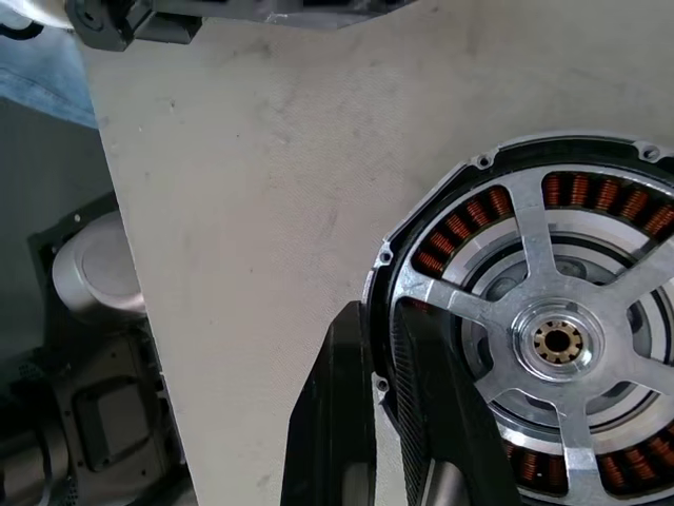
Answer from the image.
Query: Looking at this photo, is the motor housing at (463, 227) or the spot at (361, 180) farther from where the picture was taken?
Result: The spot at (361, 180)
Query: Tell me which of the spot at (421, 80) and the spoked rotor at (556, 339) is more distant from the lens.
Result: The spot at (421, 80)
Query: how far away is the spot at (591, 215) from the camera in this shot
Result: 0.089 metres
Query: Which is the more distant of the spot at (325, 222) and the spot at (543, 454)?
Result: The spot at (325, 222)
